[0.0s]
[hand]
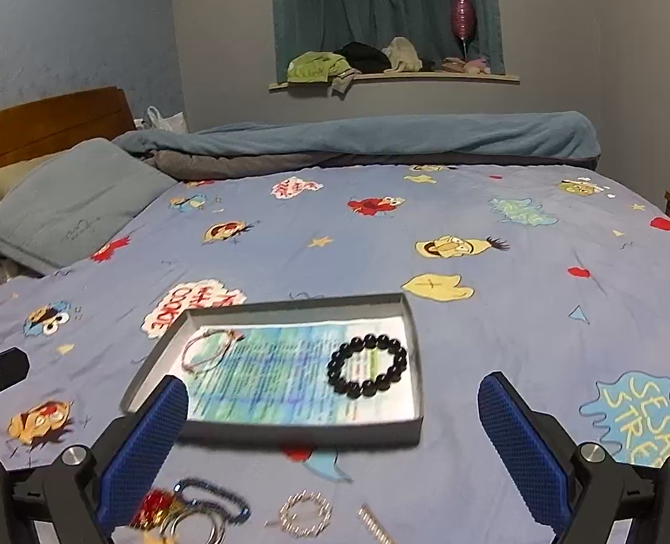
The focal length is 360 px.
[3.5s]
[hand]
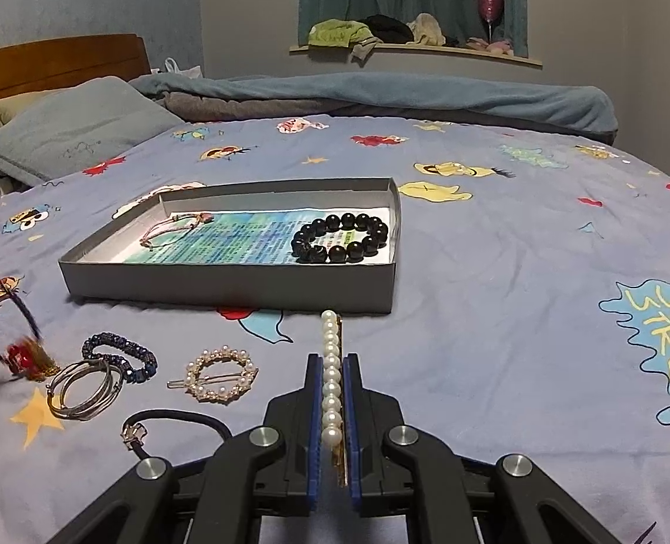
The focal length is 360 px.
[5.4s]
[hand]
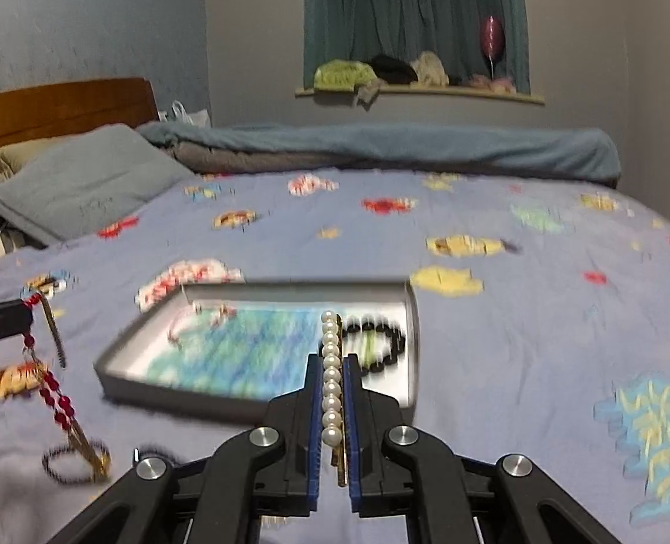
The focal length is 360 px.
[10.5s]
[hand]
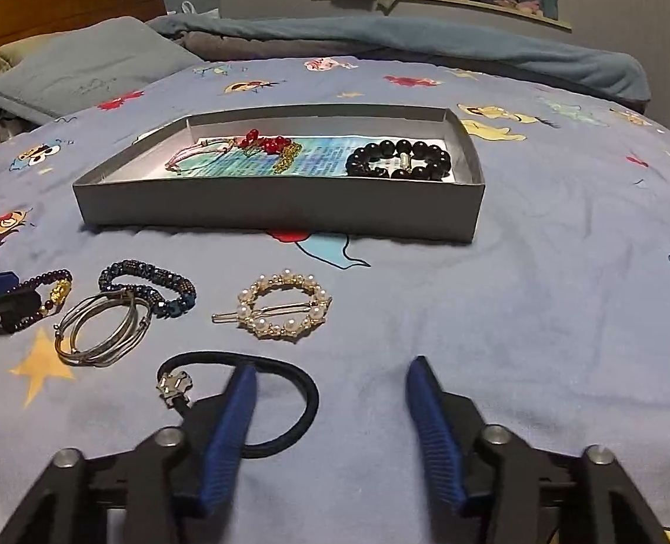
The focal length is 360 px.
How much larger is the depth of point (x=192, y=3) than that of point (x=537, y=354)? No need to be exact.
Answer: About 60 in.
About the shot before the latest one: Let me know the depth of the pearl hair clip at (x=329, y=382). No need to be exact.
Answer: I'd say 4 in.
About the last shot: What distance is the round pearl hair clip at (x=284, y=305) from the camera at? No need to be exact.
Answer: I'd estimate 6 in.
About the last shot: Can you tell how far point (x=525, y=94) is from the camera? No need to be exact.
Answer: 25 in, roughly.
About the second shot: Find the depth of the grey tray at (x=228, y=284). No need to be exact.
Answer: It's 9 in away.
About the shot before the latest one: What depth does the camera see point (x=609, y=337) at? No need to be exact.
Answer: 12 in, roughly.
